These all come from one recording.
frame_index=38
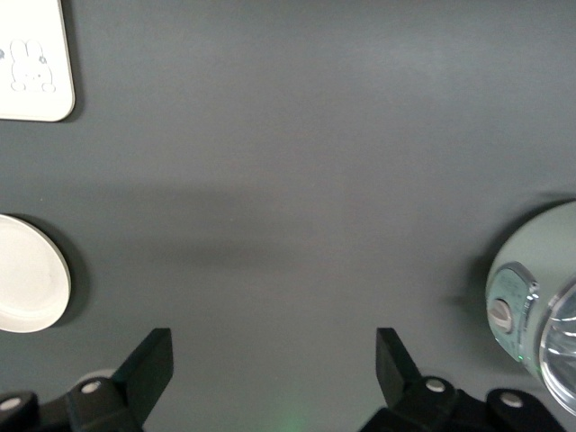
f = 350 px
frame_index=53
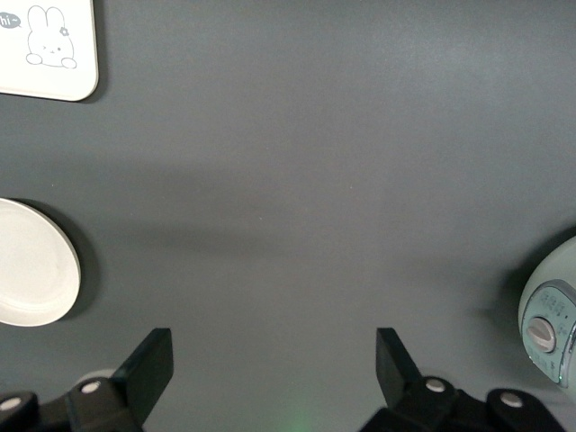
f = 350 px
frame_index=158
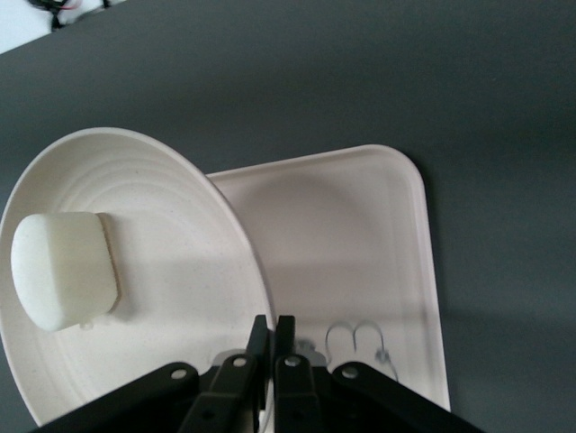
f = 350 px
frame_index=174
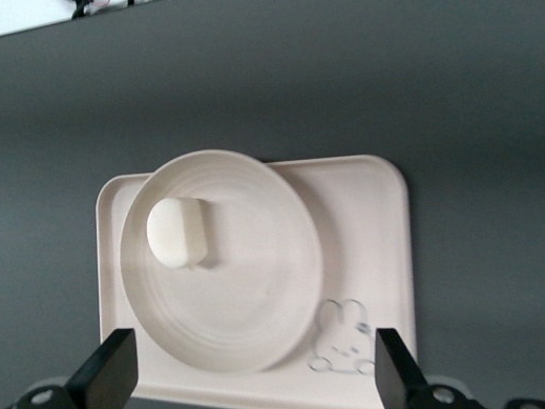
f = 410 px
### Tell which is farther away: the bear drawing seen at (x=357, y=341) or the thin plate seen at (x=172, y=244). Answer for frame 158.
The bear drawing.

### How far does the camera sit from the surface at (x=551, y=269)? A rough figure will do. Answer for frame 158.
0.21 m.

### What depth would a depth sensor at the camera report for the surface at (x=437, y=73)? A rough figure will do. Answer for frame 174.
0.33 m.

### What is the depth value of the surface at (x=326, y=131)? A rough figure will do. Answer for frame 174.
0.36 m.

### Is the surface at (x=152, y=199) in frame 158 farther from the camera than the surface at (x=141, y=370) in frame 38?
Yes.

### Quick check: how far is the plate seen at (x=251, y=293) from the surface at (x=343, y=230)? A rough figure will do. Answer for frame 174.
0.10 m.

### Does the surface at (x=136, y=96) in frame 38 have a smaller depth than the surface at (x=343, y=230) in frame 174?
No.

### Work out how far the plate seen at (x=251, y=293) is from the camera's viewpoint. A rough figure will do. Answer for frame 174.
0.38 m.

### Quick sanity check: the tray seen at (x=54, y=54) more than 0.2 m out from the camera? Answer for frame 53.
Yes.

